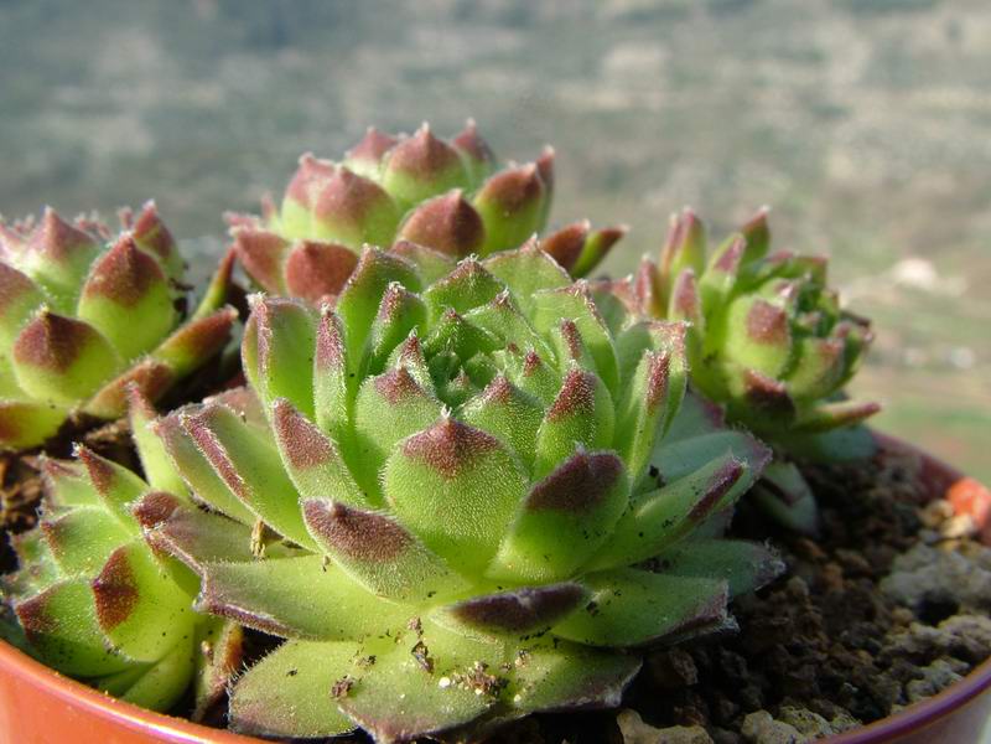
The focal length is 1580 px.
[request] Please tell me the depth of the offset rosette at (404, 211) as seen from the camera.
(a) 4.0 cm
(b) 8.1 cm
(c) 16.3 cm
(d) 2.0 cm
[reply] c
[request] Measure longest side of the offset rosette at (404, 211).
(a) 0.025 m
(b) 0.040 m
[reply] b
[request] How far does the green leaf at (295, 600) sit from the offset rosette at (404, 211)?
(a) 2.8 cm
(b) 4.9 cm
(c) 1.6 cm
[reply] b
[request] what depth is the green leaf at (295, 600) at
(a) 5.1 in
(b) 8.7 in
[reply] a
